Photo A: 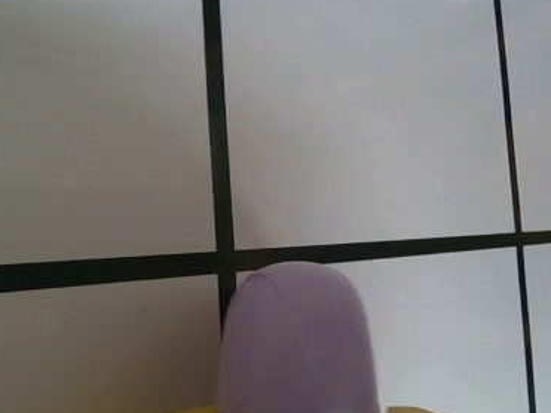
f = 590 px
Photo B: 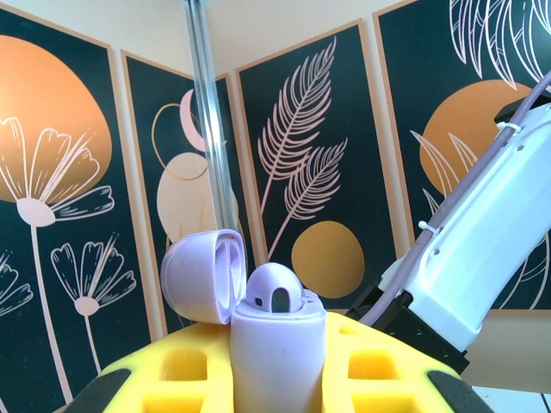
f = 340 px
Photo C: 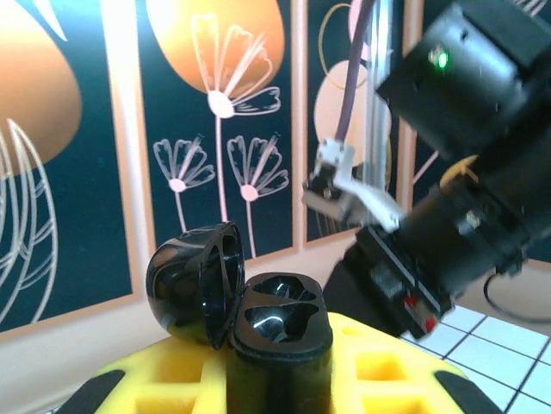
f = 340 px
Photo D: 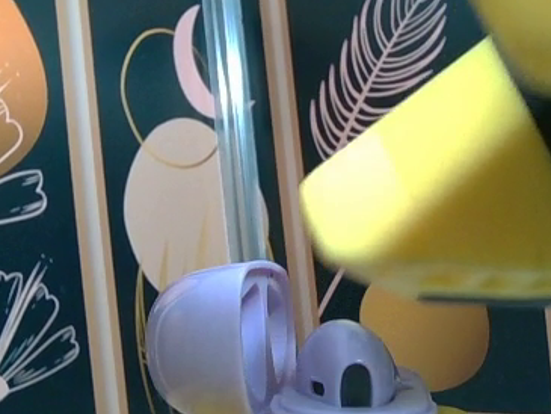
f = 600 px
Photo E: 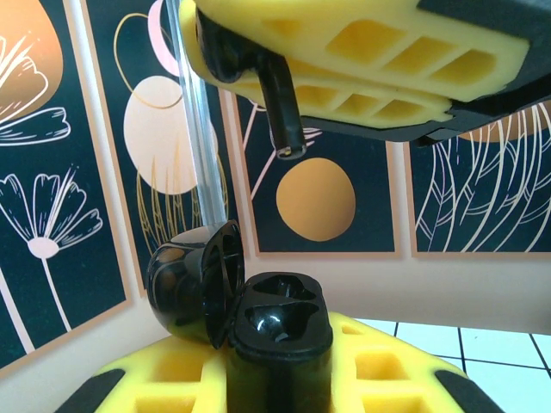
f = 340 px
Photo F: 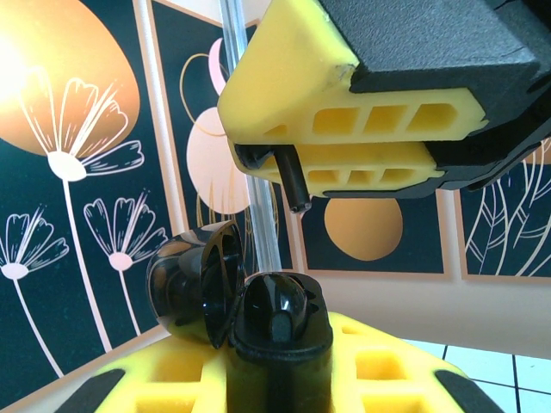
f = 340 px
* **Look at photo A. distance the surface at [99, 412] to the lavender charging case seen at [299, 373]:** 1.5 inches.
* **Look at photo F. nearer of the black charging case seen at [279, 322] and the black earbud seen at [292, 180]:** The black charging case.
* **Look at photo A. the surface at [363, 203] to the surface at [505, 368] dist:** 2.7 inches.
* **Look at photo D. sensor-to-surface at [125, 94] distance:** 29.6 inches.
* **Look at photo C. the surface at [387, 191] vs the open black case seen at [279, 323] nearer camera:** The open black case seen at [279, 323].
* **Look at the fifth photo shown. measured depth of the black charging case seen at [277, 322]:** 3.3 inches.
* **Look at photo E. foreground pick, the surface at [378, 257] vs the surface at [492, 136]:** The surface at [492, 136].
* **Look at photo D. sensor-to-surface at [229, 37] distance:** 35.0 inches.
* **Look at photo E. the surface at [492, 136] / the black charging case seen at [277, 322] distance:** 24.8 inches.
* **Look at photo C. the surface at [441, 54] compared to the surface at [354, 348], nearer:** The surface at [354, 348].
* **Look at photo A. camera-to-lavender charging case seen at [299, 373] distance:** 2.8 inches.
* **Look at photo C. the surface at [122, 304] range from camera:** 20.9 inches.
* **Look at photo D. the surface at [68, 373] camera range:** 25.2 inches.
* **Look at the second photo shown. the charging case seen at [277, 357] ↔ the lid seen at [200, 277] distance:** 0.9 inches.
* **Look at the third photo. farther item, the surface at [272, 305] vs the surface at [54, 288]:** The surface at [54, 288].
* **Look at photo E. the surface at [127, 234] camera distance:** 24.4 inches.
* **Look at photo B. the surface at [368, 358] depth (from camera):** 2.9 inches.
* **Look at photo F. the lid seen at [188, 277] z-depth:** 2.6 inches.
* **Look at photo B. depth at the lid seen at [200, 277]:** 2.9 inches.
